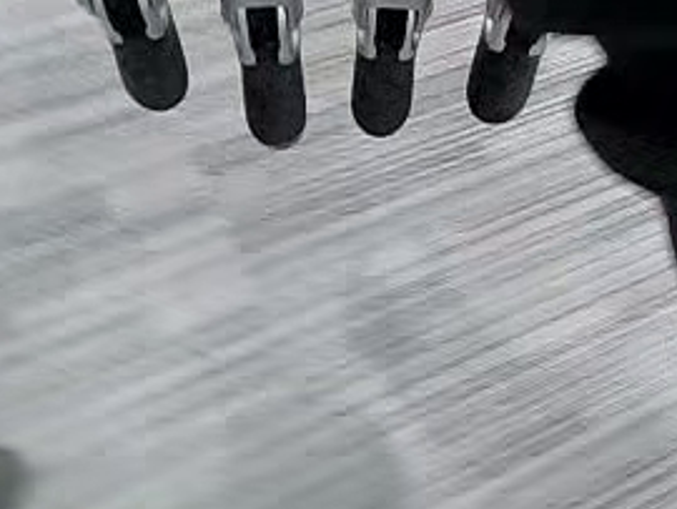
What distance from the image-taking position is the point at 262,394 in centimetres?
55.0

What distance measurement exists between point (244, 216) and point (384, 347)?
139mm

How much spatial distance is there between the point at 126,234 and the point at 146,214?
0.02m

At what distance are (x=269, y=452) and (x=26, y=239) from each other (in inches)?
8.69

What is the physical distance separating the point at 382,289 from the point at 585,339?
16.0 cm

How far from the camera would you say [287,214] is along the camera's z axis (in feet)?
1.86

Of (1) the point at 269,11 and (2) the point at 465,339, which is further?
(2) the point at 465,339

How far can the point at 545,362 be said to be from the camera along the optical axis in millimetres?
595

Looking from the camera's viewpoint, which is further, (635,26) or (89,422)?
(89,422)

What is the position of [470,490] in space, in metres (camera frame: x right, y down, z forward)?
(0.094, 0.168, 0.572)

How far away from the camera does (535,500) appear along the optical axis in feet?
1.91

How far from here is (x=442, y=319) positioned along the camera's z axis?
0.59 meters

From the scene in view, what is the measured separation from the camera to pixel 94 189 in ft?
1.78

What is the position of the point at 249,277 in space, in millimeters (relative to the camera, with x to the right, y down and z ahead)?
(-64, 16, 557)

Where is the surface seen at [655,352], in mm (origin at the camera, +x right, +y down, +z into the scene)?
(243, 74, 613)

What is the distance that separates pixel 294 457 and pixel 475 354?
0.15 metres

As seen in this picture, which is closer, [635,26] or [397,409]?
[635,26]

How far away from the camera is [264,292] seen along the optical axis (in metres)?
0.56

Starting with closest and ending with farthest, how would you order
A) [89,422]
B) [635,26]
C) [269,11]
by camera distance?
[635,26] < [269,11] < [89,422]

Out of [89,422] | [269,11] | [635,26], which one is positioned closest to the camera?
[635,26]

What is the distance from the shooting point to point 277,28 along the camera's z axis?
0.16 meters

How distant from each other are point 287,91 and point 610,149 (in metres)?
0.12

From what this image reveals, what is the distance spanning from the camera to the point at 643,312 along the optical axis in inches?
24.18
